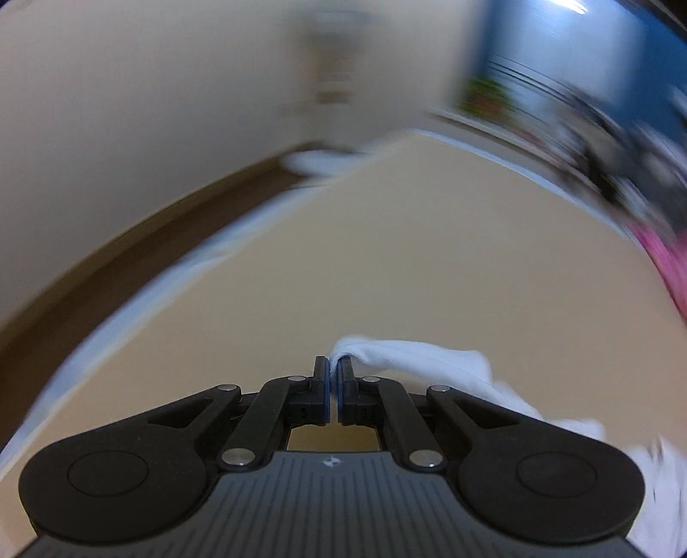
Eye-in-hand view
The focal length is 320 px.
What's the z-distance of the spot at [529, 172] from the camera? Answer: 100.4 centimeters
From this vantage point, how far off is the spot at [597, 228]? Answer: 77.9 centimeters
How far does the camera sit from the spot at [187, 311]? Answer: 32.3 centimeters
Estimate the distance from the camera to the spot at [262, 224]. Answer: 45.9 centimeters
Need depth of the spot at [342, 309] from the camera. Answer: 36.2 centimeters
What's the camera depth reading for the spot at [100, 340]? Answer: 27.0 centimeters
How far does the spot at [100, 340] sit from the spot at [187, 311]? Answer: 10.9 centimeters
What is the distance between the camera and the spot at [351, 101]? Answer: 174.5 centimeters
